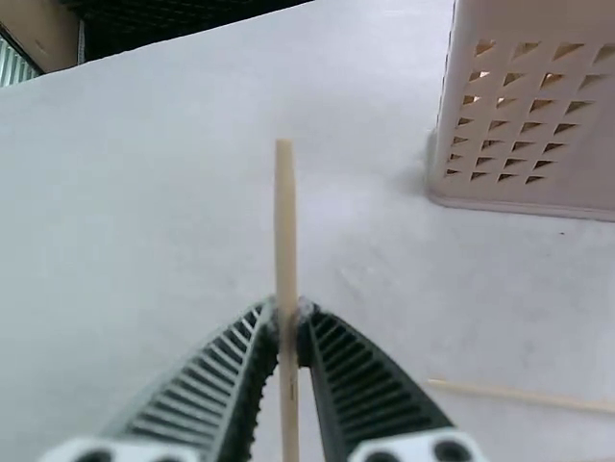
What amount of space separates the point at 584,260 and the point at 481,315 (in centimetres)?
6.6

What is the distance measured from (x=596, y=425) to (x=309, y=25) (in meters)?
0.314

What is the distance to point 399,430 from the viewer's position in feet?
0.284

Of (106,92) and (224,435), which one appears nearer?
(224,435)

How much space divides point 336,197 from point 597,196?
0.142 meters

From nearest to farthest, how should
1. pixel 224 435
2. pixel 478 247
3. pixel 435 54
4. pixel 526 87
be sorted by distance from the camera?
pixel 224 435
pixel 526 87
pixel 478 247
pixel 435 54

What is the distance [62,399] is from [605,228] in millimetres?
320

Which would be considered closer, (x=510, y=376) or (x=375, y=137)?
(x=510, y=376)

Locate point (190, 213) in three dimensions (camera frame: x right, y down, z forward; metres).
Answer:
(-0.069, -0.008, 0.283)

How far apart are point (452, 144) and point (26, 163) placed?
29.7 centimetres

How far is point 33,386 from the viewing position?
0.253 meters

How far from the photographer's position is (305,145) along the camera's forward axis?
0.954ft

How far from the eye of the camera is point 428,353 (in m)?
0.229

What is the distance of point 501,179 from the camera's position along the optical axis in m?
0.244

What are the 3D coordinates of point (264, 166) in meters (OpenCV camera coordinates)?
(-0.022, -0.039, 0.289)

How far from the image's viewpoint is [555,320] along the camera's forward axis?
23.0 centimetres

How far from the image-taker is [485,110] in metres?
0.207

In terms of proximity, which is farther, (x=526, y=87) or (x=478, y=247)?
(x=478, y=247)

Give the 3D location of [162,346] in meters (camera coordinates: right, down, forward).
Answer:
(-0.077, 0.069, 0.250)

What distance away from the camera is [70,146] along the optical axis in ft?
1.061

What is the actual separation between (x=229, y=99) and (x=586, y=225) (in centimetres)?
24.3

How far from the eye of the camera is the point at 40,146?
1.077 feet

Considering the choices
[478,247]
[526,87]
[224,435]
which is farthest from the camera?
[478,247]
